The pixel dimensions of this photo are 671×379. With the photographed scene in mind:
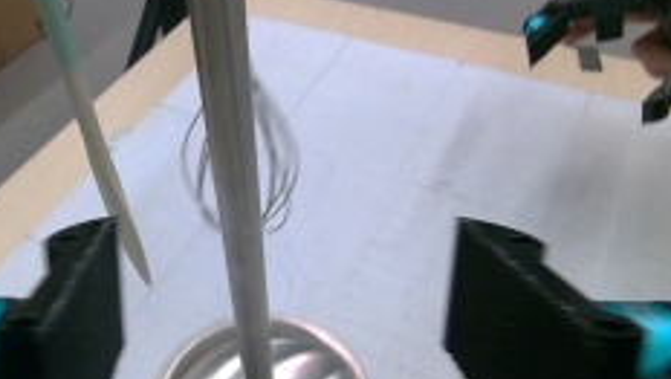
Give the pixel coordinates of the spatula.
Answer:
(76, 62)

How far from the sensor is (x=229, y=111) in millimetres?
225

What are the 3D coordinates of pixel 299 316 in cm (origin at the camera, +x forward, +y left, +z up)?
(45.7, 2.7, -9.3)

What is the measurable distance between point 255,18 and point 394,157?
0.281m

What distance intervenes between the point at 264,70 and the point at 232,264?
0.422 metres

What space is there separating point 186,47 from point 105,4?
1483 mm

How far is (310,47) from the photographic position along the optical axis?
2.337 feet

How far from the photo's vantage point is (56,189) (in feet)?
1.781

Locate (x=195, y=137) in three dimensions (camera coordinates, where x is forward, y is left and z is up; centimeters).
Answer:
(59.7, 13.6, 5.0)

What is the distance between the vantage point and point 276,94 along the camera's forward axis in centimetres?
65.0

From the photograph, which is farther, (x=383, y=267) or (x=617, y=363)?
(x=383, y=267)

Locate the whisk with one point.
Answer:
(270, 160)

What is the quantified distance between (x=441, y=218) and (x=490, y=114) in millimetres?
151

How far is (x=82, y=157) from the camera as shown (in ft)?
1.890

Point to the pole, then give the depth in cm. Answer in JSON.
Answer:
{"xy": [227, 148], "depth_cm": 23.7}

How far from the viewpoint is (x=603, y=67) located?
0.723 metres

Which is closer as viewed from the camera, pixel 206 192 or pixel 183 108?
pixel 206 192

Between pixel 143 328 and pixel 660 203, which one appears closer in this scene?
pixel 143 328

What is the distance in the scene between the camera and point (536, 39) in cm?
50.1

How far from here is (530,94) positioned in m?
0.664
